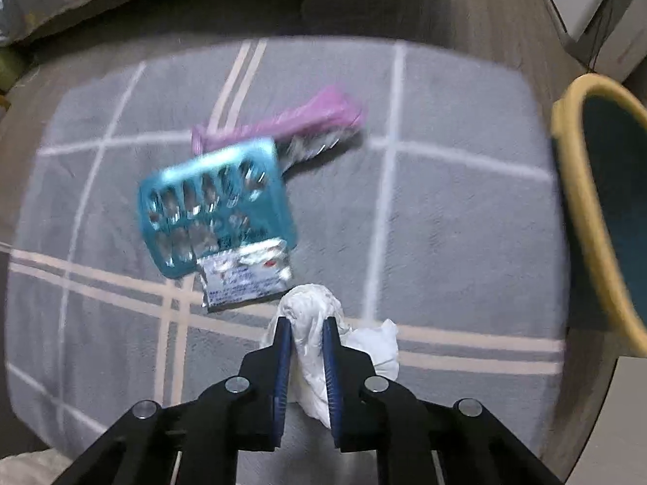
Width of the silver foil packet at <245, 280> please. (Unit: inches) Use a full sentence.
Measured across, the silver foil packet at <245, 280> comes to 1.3 inches.
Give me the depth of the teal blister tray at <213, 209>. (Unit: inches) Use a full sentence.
The range from the camera to the teal blister tray at <213, 209> is 6.7 inches.
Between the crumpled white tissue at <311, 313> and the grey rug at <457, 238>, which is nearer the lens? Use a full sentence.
For the grey rug at <457, 238> versus the crumpled white tissue at <311, 313>, closer to the camera is the crumpled white tissue.
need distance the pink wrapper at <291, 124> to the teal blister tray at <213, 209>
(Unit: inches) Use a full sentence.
Measured point to point, the pink wrapper at <291, 124> and the teal blister tray at <213, 209> are 2.7 inches apart.
